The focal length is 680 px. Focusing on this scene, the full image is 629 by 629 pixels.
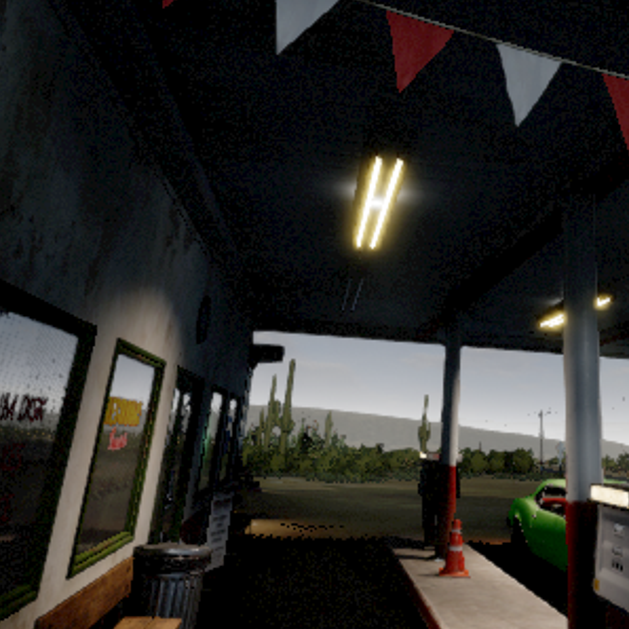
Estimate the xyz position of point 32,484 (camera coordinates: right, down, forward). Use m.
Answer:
(-1.57, 0.92, 4.50)

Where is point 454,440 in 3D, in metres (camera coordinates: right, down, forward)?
(2.36, 1.99, 11.38)

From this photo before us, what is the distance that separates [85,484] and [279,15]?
3.76 metres

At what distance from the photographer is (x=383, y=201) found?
6716 millimetres

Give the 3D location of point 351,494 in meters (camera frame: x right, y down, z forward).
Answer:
(1.70, 6.85, 28.47)

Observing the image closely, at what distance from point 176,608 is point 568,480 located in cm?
344

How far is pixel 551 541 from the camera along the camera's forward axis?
1023cm

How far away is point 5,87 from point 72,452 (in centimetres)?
258

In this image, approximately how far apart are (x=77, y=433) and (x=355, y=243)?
4.16m

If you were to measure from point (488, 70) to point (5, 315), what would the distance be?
10.2 ft

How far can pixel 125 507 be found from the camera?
268 inches

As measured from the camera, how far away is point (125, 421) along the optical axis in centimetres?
632

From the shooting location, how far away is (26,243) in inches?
144

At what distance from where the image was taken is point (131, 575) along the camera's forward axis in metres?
6.39

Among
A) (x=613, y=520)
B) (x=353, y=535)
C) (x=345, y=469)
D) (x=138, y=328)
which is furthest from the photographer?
(x=345, y=469)

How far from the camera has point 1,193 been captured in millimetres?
3312

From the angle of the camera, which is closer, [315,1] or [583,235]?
[315,1]

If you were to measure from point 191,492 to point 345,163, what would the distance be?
222 inches

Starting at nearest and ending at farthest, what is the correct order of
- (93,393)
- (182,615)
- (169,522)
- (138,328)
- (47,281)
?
1. (47,281)
2. (93,393)
3. (138,328)
4. (182,615)
5. (169,522)

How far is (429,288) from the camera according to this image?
36.6 feet

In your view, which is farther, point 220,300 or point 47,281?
point 220,300

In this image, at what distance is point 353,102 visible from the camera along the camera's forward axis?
16.1 ft

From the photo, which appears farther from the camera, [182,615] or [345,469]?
[345,469]
